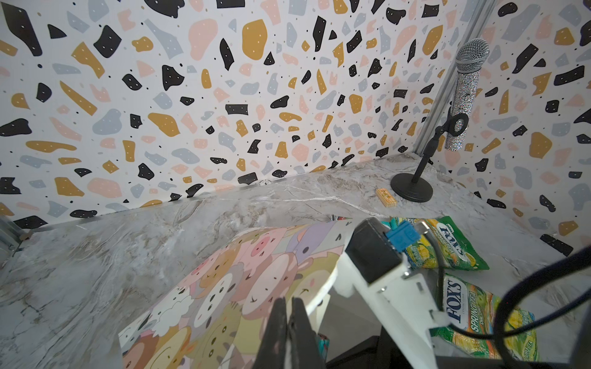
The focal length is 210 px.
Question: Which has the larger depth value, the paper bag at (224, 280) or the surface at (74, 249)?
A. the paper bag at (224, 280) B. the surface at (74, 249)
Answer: B

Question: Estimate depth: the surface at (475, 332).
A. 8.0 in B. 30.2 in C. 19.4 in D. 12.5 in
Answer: D

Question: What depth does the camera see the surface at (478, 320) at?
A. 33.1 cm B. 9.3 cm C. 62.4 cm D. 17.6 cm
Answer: A

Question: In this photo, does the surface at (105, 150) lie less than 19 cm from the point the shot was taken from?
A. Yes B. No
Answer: B

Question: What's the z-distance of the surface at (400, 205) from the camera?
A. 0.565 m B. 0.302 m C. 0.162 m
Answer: A

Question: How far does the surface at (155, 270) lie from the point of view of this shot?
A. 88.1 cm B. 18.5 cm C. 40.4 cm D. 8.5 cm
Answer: C

